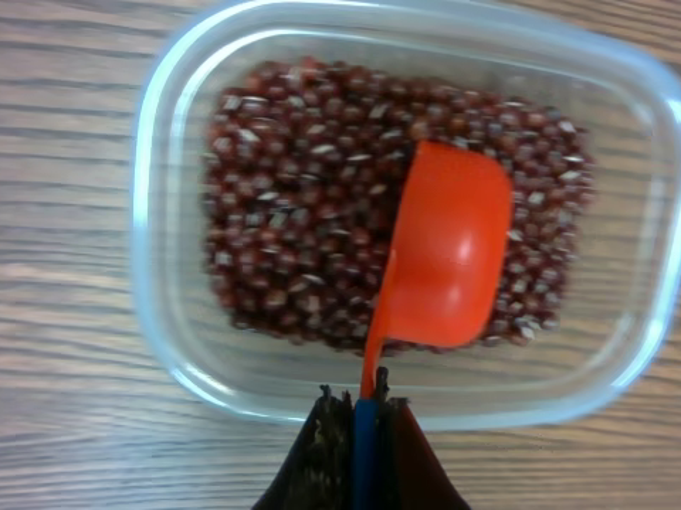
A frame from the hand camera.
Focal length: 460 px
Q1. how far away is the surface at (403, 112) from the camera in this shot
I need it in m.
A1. The depth of the surface at (403, 112) is 0.168 m.

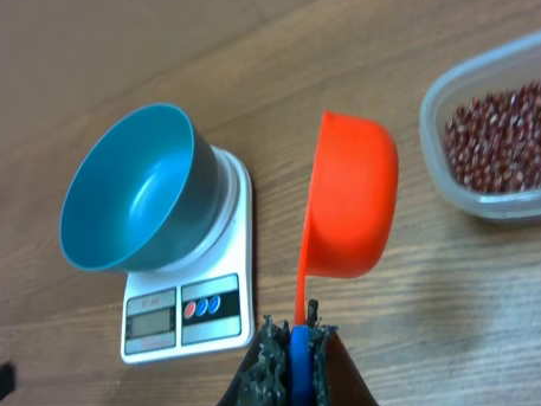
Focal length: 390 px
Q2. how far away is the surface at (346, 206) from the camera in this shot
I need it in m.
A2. The depth of the surface at (346, 206) is 0.119 m.

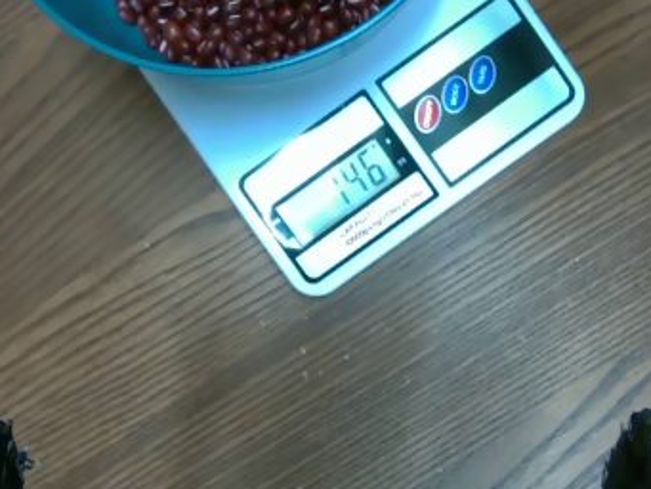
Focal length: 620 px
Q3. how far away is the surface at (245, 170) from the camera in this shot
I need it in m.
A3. The depth of the surface at (245, 170) is 0.267 m.

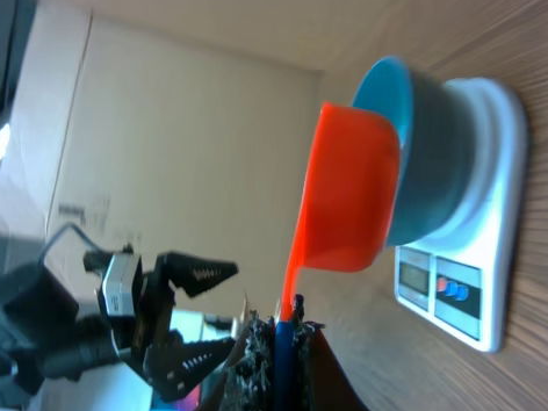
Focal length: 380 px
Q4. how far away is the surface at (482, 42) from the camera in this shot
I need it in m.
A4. The depth of the surface at (482, 42) is 0.352 m.

